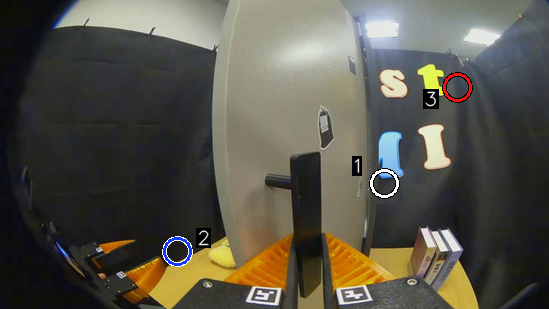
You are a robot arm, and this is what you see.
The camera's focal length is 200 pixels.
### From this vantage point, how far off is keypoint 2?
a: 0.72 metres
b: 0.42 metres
b: 0.42 metres

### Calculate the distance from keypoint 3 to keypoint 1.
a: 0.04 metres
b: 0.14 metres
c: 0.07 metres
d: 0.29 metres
d: 0.29 metres

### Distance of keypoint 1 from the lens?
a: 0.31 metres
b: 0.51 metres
a: 0.31 metres

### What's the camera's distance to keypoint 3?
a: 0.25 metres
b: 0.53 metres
a: 0.25 metres

